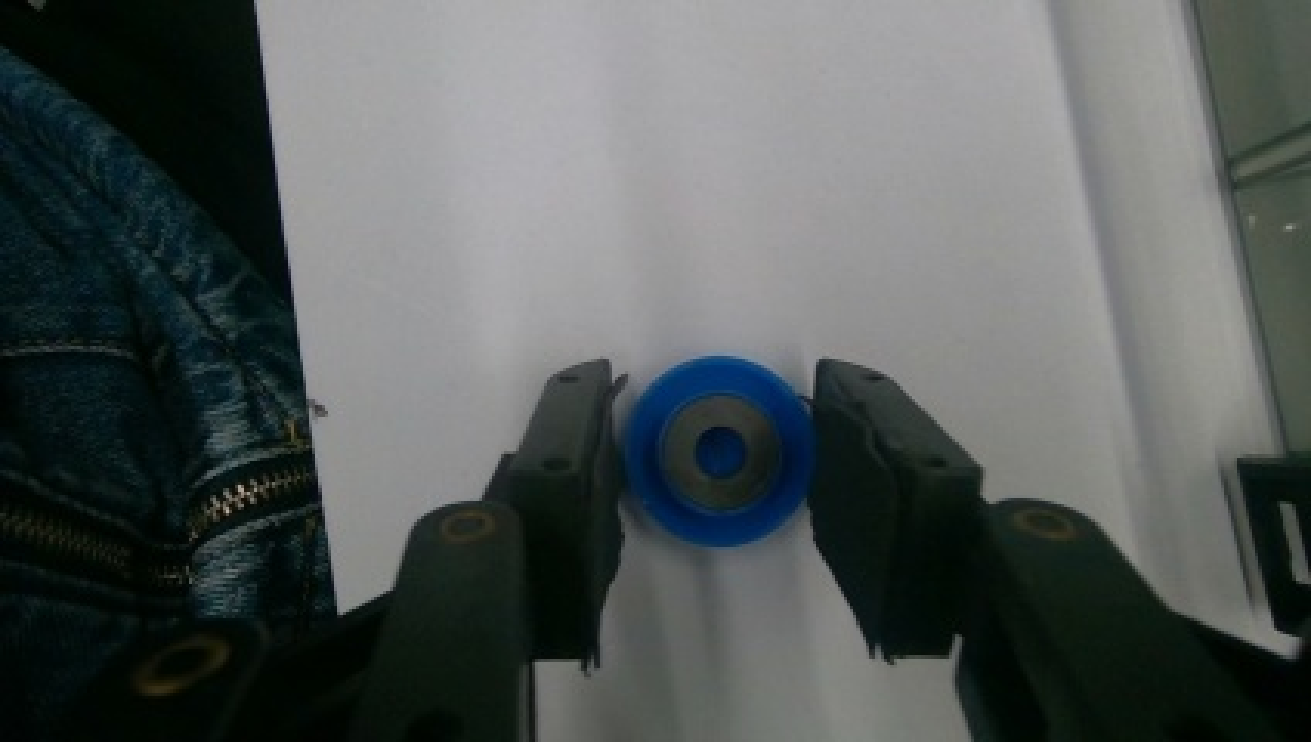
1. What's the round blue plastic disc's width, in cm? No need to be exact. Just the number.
3
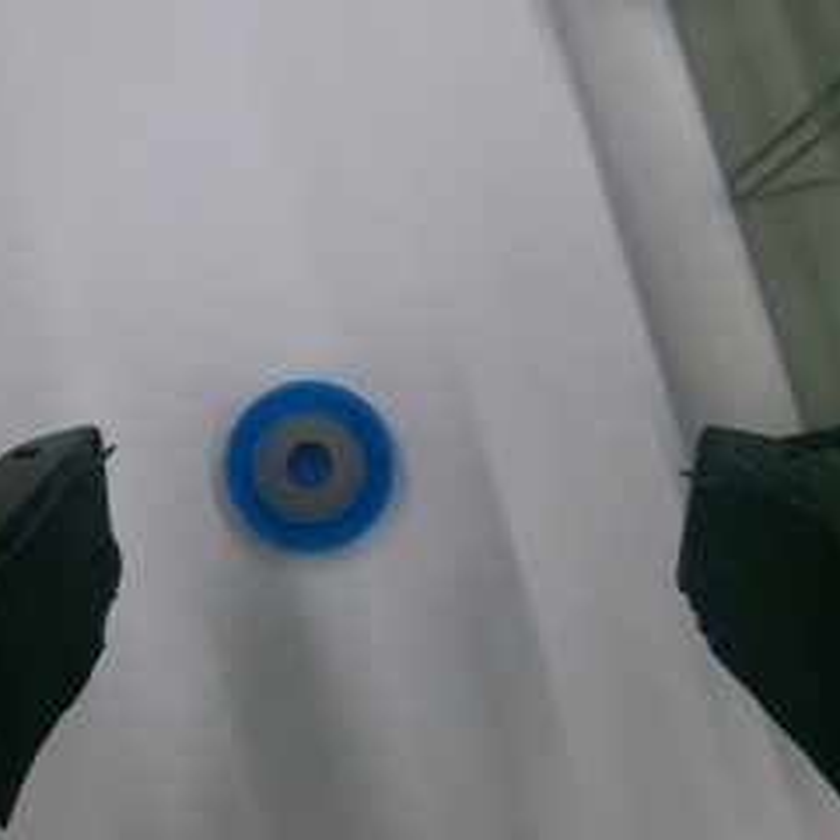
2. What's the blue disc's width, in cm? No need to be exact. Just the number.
3
